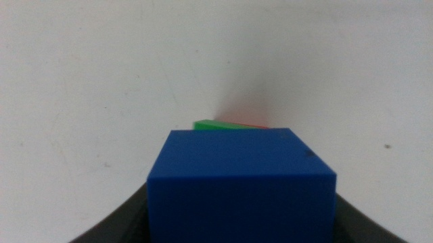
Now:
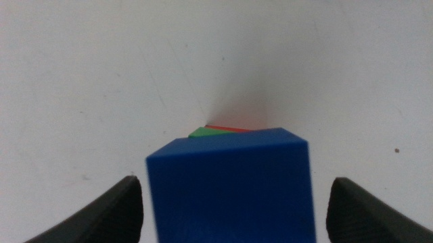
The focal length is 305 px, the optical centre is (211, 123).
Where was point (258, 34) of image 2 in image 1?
[261, 40]
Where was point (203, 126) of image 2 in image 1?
[210, 121]
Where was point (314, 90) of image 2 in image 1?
[311, 91]
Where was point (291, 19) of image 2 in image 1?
[290, 27]
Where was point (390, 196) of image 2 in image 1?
[381, 188]
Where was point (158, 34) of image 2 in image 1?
[173, 41]
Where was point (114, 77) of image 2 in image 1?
[134, 77]
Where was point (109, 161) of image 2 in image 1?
[128, 151]
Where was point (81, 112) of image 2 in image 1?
[105, 107]
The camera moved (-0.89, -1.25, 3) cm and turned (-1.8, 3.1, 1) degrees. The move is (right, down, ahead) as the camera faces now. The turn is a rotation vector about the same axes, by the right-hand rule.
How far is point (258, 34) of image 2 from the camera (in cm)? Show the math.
Match in image 1: (261, 40)
Lens distortion: small
Corrected for the turn = (261, 40) rotated by (1.8, -3.1, -1) degrees = (243, 30)
Disparity in x = 243 − 258 = -15 px
Pixels from centre = 243 − 211 = 32 px
Depth = (focal length × move right − pixels from centre × move ahead) ÷ disparity = (305 × (-0.89) − 32 × 3) ÷ (-15) = (-271.45 − 96) ÷ (-15) = -367.45 ÷ (-15) = 24.5 cm
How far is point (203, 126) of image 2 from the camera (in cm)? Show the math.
Match in image 1: (210, 121)
Lens distortion: small
Corrected for the turn = (210, 121) rotated by (1.8, -3.1, -1) degrees = (193, 112)
Disparity in y = 112 − 126 = -14 px
Pixels from centre = 112 − 123 = -11 px
Depth = (focal length × move down − pixels from centre × move ahead) ÷ disparity = (305 × (-1.25) − (-11) × 3) ÷ (-14) = (-381.25 − (-33)) ÷ (-14) = -348.25 ÷ (-14) = 24.9 cm
